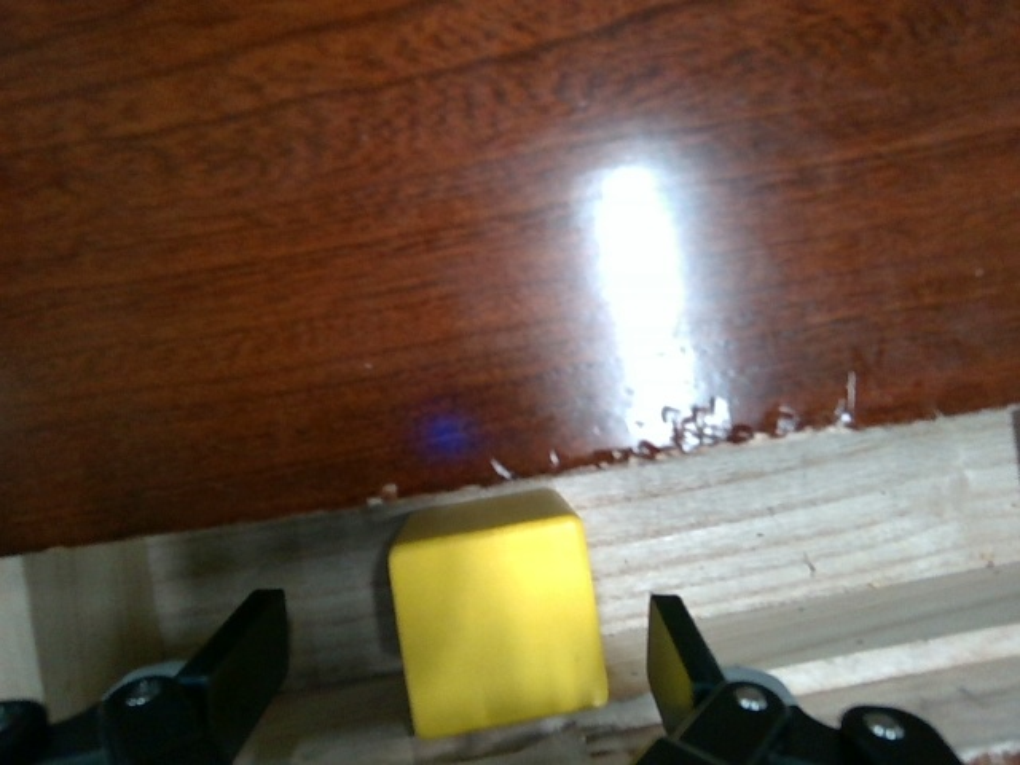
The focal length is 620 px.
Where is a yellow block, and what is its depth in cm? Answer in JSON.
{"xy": [490, 574], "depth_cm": 15.0}
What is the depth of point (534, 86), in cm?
11.5
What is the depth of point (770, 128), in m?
0.118
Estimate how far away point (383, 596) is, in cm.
19.7
